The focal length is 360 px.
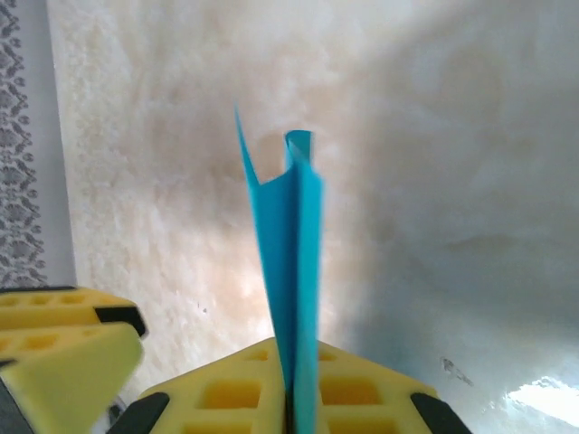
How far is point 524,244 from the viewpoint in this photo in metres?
0.11

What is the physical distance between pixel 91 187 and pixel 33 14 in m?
0.34

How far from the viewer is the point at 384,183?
0.14 m

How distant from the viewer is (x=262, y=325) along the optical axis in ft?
0.69

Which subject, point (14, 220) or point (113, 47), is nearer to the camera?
point (113, 47)

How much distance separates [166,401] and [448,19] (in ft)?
0.44

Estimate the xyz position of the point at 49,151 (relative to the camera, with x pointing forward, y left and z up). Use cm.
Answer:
(58.9, 40.2, 11.6)

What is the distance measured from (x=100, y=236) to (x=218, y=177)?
0.967 ft

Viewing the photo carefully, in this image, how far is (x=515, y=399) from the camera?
0.368 feet

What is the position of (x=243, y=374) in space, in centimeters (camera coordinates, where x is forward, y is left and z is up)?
(7.1, 0.9, -3.1)

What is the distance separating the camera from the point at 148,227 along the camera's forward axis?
1.071 ft

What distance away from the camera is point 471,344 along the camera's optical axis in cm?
12.1

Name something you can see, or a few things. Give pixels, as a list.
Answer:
- folded layers [291,227]

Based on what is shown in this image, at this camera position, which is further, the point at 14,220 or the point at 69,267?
the point at 69,267

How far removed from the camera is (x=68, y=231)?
0.61 meters

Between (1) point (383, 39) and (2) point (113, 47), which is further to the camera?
(2) point (113, 47)

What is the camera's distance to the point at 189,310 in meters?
0.28
